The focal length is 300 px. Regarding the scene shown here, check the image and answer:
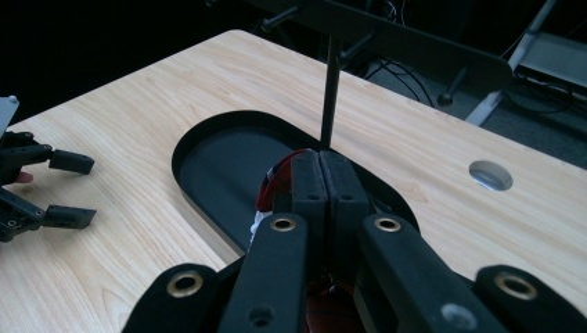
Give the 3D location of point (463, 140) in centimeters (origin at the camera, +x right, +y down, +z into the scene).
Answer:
(23.3, -3.5, 41.0)

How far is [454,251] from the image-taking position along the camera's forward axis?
0.30 metres

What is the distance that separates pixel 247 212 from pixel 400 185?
0.595 ft

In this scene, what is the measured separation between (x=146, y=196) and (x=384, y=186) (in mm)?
266

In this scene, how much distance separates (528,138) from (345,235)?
1.71m

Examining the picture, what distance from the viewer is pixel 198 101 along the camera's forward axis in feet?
1.53

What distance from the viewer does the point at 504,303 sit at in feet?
0.16

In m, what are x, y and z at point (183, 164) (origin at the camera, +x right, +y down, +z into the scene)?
(-0.136, -0.002, 0.374)

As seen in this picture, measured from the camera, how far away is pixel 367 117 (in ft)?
1.45

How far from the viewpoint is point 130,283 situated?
0.28 m

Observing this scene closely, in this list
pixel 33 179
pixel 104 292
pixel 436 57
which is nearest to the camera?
pixel 436 57

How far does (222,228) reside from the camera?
0.28 meters

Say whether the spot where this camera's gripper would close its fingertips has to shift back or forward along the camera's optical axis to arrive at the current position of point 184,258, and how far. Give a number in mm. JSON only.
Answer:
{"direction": "forward", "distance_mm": 180}

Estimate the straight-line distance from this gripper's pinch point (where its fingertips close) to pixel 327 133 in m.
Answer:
0.21

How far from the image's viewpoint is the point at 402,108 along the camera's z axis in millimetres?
458

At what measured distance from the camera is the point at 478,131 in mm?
424

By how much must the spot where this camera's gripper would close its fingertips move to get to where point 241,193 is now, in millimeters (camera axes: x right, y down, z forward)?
(-67, 25, 232)

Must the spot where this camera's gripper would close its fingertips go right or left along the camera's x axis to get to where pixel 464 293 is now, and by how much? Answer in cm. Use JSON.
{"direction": "right", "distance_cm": 2.0}

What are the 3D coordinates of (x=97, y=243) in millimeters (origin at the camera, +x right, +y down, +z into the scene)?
(-198, 78, 304)

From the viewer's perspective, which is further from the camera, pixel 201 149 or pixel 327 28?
pixel 201 149

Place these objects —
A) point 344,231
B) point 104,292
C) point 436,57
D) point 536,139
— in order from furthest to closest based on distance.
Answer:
point 536,139, point 104,292, point 436,57, point 344,231

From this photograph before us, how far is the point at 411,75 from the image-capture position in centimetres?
175.2

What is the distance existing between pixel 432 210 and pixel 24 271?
0.41 m

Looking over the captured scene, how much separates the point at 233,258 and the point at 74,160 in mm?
224

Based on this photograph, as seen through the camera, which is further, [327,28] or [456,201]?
[456,201]

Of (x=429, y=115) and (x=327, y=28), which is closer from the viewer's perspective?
(x=327, y=28)

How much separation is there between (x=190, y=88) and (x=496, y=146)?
1.519 feet
